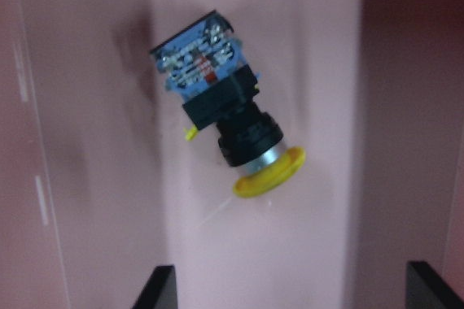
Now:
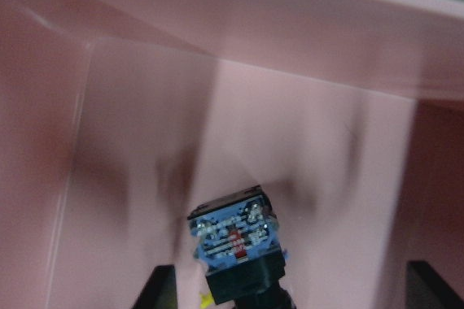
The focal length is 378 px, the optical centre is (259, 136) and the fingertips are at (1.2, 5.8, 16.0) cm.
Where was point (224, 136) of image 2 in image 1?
out of view
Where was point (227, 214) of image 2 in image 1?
[188, 39]
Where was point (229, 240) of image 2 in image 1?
[196, 64]
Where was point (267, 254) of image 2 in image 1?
[236, 70]
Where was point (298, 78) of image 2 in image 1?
out of view
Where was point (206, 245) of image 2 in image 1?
[175, 76]
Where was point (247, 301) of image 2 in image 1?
[228, 124]
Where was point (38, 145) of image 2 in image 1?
out of view
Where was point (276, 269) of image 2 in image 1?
[248, 85]
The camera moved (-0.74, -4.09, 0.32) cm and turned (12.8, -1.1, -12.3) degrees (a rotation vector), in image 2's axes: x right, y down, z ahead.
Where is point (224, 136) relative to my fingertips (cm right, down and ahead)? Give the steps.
Match in image 1: out of view, so can't triangulate
Estimated depth ≈ 18.1 cm
Right of the camera = (x − centre x) × depth / focal length = (224 − 259) × 18.1 / 378 = -1.7 cm
Down from the camera = (y − centre y) × depth / focal length = (136 − 136) × 18.1 / 378 = 0.0 cm
Offset = (right, down, depth) − fingertips = (-1.7, 0.0, 18.1) − (1.2, 5.8, 16.0) = (-2.9, -5.8, 2.1) cm
Would closing now pinch that exact spot? no
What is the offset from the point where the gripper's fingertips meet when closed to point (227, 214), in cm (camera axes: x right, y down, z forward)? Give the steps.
Match in image 1: (188, 39)
Lens distortion: small
Without the rotation = (188, 39) rotated by (-12.8, 1.1, 12.3) degrees = (210, 114)
Parallax in y = 114 − 214 = -100 px
Pixels from centre = 114 − 136 = -22 px
Depth = (focal length × move down − pixels from centre × move ahead) / parallax = (378 × (-4.09) − (-22) × 0.32) / (-100) = (-1546.02 − (-7.04)) / (-100) = -1538.98 / (-100) = 15.4 cm
Right of the camera = (x − centre x) × depth / focal length = (227 − 259) × 15.4 / 378 = -1.3 cm
Down from the camera = (y − centre y) × depth / focal length = (214 − 136) × 15.4 / 378 = 3.2 cm
Offset = (right, down, depth) − fingertips = (-1.3, 3.2, 15.4) − (1.2, 5.8, 16.0) = (-2.5, -2.6, -0.6) cm
Would closing now pinch that exact spot? no
